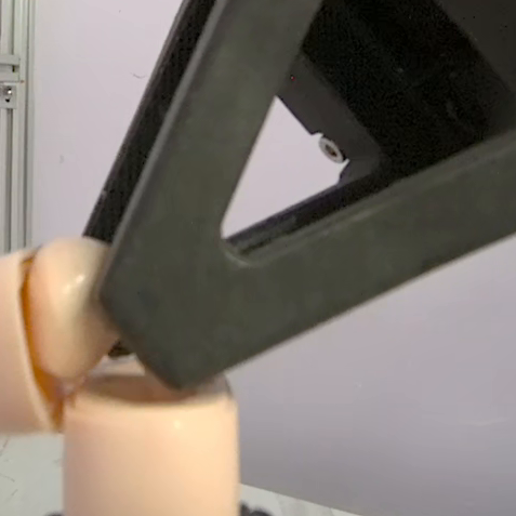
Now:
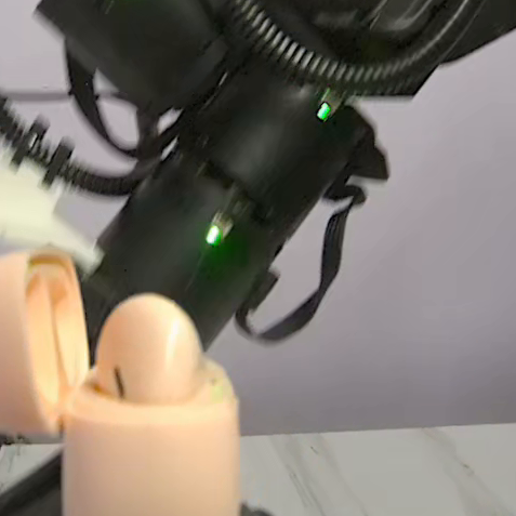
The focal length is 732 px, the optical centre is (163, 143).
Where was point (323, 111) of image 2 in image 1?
moved
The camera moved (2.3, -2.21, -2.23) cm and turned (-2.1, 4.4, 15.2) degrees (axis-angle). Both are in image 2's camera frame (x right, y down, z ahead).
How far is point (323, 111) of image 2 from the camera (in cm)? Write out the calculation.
In image 1: it moved, so can't triangulate
Depth by eye ≈ 26.2 cm
